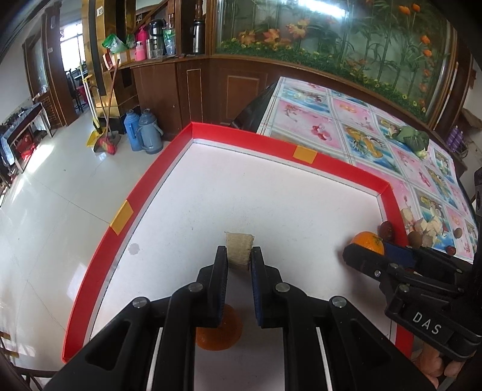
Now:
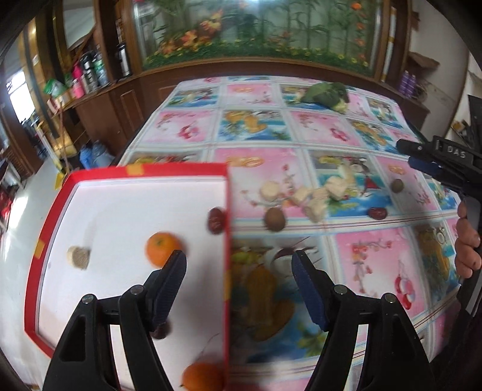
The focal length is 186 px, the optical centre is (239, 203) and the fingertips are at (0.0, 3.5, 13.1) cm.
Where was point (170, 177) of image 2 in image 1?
[335, 177]
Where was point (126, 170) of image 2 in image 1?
[294, 150]
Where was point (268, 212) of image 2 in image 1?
[410, 234]
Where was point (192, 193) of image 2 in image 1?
[357, 201]
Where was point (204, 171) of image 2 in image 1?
[367, 183]
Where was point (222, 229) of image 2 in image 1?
[393, 240]
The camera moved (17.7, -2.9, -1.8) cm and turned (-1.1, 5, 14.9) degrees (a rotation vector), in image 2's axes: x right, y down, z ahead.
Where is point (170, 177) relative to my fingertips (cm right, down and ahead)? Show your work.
Match in image 1: (335, 177)
Lens distortion: too large to triangulate
Depth: about 23.0 cm
Right of the camera: about -9.0 cm
Down from the camera: about -3.4 cm
Offset = (right, down, depth) - fingertips = (-9.0, -3.4, 23.0) - (0.0, 3.5, 13.1) = (-9.0, -6.9, 9.9) cm
Between the fingers? no
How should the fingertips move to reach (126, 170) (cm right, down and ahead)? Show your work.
Match in image 1: (294, 150)
Lens distortion: too large to triangulate
Depth: about 21.6 cm
Right of the camera: about -15.2 cm
Down from the camera: about -4.6 cm
Offset = (right, down, depth) - fingertips = (-15.2, -4.6, 21.6) - (0.0, 3.5, 13.1) = (-15.2, -8.1, 8.5) cm
Between the fingers? no
